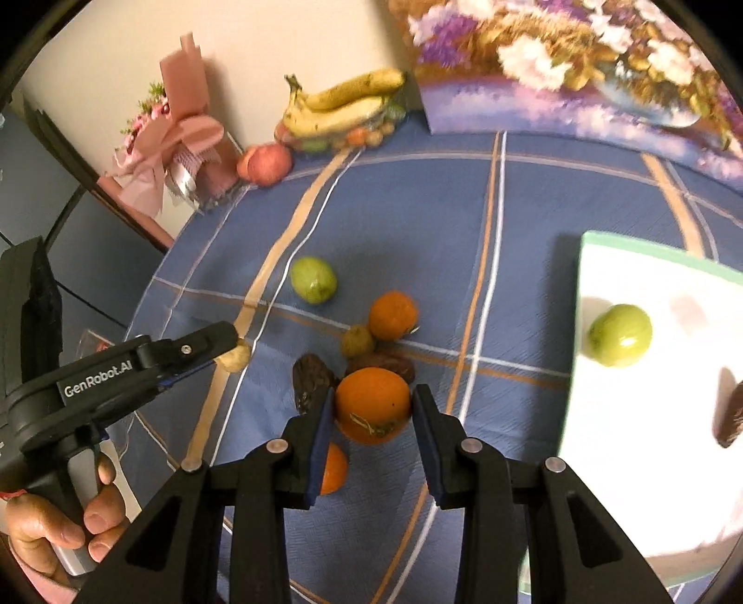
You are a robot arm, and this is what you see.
Rebuilding this photo as paper cutout layers, should the dark wrinkled fruit at [310, 374] be placed behind the orange at [372, 399]? Format: JSON
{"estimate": "yes"}
With only the camera's flash as light, would the green apple at [313, 278] receive less flash light than the orange at [372, 399]? Format: JSON
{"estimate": "yes"}
